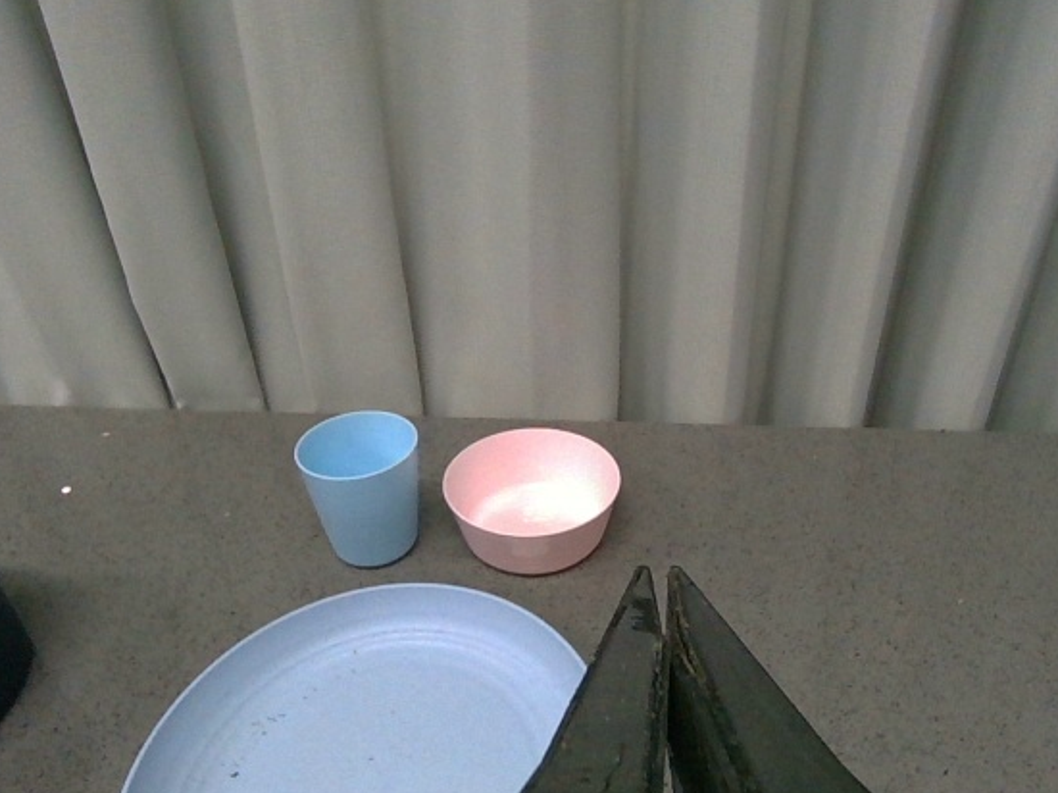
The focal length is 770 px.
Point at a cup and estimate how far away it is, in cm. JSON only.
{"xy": [358, 486], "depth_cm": 46.1}
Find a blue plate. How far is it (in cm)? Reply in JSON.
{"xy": [343, 713], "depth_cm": 40.6}
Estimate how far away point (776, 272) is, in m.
0.632
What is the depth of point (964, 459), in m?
0.611
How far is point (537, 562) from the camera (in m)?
0.488
